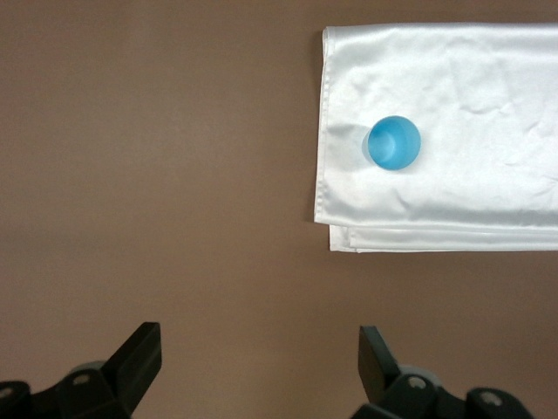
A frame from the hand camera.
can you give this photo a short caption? blue cup on a folded white cloth
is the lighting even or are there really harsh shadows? fairly even, soft shadows
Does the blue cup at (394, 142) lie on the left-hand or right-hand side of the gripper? Right.
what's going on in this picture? a blue cup sits on a folded white cloth on a plain brown surface, with two black gripper fingers poking in from the bottom.
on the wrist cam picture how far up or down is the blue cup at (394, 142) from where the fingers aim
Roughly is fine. 14 centimetres up.
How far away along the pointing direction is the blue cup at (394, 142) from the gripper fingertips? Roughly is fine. 34 centimetres.
